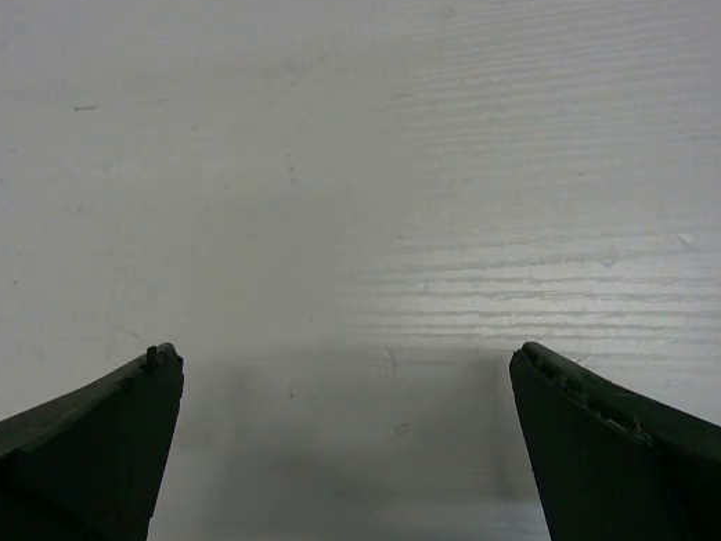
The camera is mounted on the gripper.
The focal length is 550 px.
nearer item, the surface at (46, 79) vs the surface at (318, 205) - The surface at (318, 205)
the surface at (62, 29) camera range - 0.226m
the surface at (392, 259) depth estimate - 0.185m
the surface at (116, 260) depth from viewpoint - 0.205m
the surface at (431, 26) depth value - 0.196m
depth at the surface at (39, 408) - 0.097m
